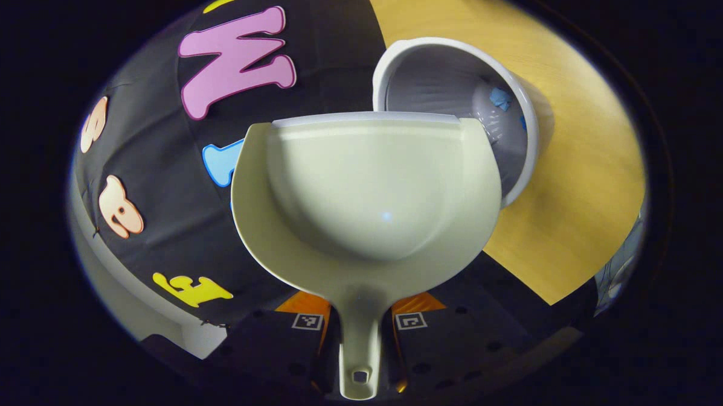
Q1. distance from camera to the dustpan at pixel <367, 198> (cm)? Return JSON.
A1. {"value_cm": 12.8}

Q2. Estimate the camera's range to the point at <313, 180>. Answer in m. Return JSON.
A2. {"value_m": 0.128}

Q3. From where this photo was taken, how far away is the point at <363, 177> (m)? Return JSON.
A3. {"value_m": 0.126}

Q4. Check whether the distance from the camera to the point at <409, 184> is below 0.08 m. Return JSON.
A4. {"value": false}

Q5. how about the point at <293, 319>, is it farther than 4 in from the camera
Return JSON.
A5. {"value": false}

